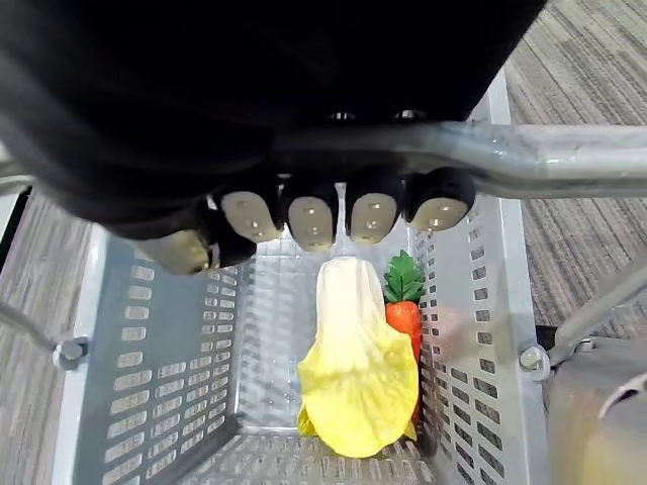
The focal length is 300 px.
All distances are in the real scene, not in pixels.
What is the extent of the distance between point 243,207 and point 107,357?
0.181m

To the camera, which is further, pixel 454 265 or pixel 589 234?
pixel 589 234

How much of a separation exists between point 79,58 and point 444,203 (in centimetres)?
7.5

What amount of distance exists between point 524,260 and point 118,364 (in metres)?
0.258

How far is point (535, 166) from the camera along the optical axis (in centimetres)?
7.3

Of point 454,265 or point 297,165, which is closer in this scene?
point 297,165

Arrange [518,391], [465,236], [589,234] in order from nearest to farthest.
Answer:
[518,391] < [465,236] < [589,234]

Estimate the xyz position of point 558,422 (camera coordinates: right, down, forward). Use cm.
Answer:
(10.6, 7.4, 13.1)

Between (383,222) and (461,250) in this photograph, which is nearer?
(383,222)

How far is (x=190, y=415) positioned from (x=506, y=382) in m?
0.255

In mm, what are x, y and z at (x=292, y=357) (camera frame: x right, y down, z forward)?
(-27, 122, 358)

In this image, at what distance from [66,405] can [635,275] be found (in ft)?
0.942

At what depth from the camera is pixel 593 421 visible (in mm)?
112

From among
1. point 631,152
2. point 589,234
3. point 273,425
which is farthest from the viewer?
point 589,234

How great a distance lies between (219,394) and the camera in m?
0.330

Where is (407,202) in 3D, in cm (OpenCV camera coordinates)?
(2.5, -1.4, 8.3)

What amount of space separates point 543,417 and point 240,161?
0.569 feet

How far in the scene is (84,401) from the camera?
0.580 ft

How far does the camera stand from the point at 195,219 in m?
0.077

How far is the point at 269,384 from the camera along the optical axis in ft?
1.154

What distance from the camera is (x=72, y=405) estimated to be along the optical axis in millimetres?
175

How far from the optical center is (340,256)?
1.268 feet

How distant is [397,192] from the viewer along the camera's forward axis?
7.5 cm
